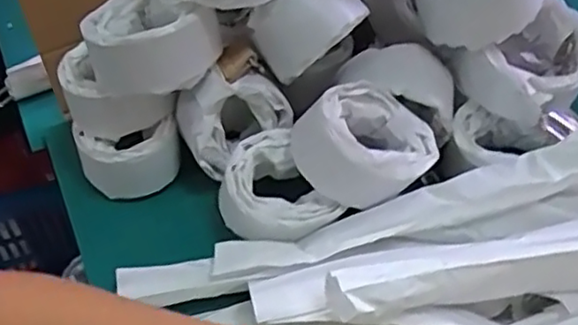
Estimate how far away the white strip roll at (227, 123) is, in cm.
50.0
